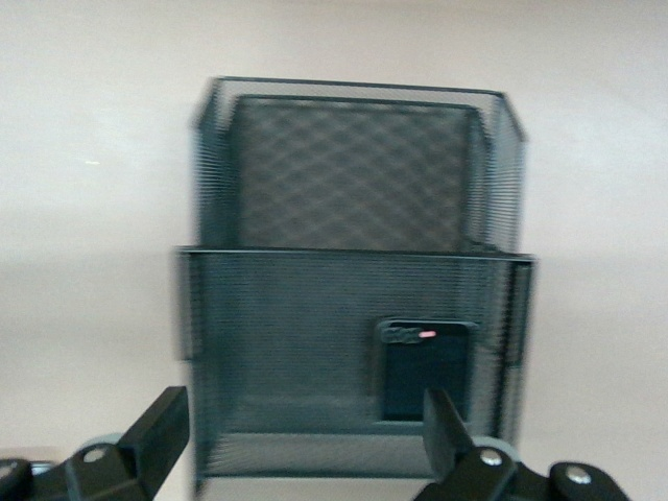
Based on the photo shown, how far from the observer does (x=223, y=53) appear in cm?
40.1

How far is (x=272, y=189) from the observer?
419 mm

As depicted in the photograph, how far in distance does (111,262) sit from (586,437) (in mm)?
573

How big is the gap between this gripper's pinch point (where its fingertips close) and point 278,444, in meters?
0.25

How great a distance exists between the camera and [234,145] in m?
0.40

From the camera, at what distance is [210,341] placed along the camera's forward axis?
327 mm

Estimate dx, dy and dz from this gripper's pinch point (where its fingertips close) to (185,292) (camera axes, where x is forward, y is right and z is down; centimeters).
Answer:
(12.6, -9.8, -3.0)

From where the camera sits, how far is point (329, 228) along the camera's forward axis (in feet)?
1.40

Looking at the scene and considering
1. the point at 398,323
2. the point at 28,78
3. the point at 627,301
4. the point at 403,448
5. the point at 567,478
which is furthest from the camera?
the point at 627,301

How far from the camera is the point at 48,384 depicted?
1.459ft

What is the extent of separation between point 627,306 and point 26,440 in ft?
2.28

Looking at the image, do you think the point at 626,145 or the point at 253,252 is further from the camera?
the point at 626,145

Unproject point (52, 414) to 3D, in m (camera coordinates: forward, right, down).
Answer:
(0.450, -0.319, 0.183)

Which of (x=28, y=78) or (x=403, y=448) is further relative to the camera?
(x=28, y=78)

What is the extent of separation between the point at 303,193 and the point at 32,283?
0.31m

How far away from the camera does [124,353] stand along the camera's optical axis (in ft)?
1.45

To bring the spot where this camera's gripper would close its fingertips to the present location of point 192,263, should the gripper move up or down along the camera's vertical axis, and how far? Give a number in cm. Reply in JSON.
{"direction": "up", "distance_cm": 5.1}

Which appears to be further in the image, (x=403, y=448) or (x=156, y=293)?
(x=156, y=293)

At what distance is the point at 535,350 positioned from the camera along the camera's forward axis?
17.81 inches

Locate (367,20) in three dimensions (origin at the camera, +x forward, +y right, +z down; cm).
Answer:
(40.0, 3.1, -23.1)

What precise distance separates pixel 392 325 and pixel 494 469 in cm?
20.2

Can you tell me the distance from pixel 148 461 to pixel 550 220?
0.44 m

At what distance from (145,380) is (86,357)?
69mm

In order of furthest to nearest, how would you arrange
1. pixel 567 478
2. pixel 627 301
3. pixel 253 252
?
pixel 627 301 > pixel 253 252 > pixel 567 478

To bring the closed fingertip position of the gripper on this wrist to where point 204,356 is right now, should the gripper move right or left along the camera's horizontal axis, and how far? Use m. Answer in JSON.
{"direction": "left", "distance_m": 0.093}

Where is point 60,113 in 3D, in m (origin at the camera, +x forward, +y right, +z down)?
(0.405, -0.280, -0.141)

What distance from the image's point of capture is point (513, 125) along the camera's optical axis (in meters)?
0.32
